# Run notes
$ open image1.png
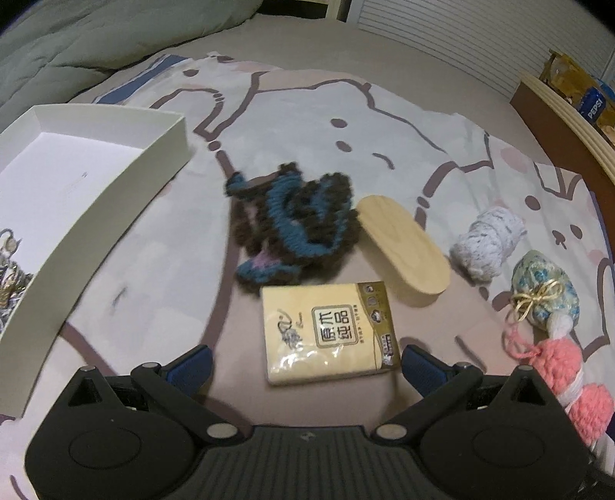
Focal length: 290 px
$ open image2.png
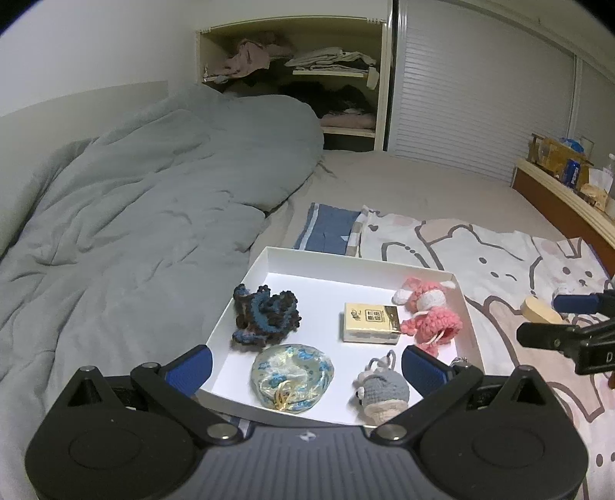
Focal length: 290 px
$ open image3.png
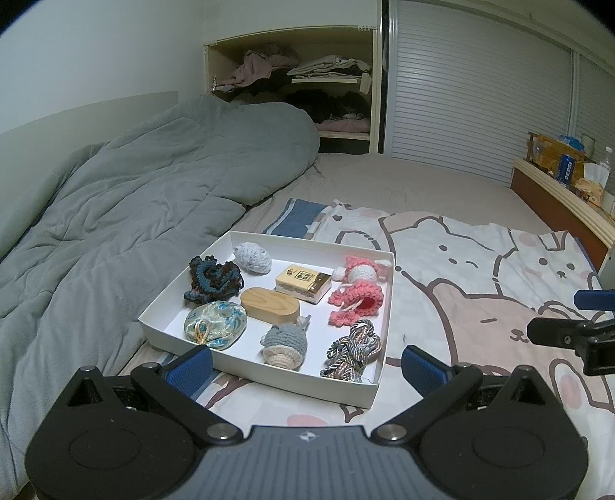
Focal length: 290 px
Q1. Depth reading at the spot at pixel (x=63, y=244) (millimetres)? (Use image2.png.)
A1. 326 millimeters

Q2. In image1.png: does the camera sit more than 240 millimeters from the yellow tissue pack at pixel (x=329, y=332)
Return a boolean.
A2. false

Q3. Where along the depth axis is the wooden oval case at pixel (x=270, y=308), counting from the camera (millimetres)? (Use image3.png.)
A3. 386 millimeters

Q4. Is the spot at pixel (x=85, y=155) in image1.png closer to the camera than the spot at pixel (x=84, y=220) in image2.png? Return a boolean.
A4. true

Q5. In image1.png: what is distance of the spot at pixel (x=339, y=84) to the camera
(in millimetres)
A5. 336 millimeters

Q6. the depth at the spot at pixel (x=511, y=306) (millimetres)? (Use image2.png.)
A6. 415 millimeters

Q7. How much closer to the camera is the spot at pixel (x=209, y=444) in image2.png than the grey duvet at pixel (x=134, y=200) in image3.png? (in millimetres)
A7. 443 millimeters

